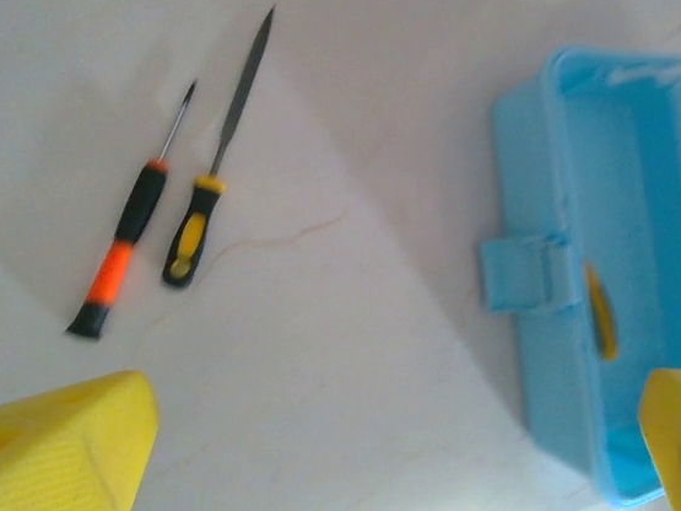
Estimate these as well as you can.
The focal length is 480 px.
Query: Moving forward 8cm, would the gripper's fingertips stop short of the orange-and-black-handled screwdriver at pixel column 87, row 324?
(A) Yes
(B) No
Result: A
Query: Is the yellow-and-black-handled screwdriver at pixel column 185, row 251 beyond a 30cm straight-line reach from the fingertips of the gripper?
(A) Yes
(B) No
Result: B
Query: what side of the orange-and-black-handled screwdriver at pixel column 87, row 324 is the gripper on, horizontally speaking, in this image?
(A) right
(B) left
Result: A
